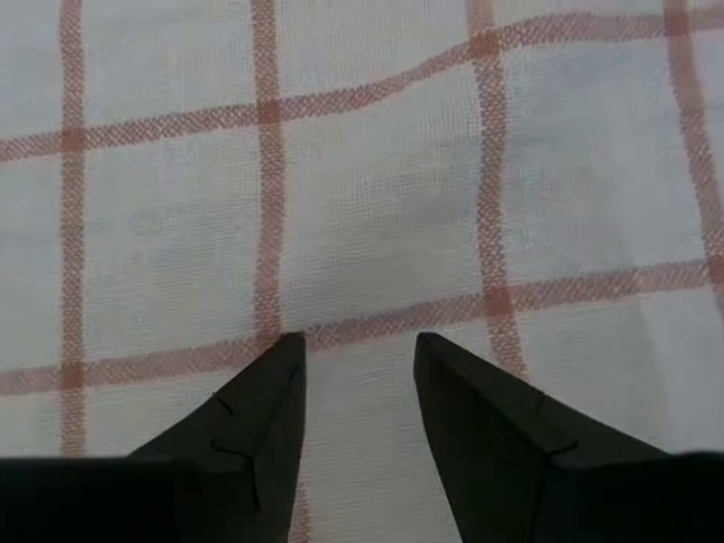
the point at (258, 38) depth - 13.6 cm
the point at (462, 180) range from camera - 12.9 cm
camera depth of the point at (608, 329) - 12.6 cm
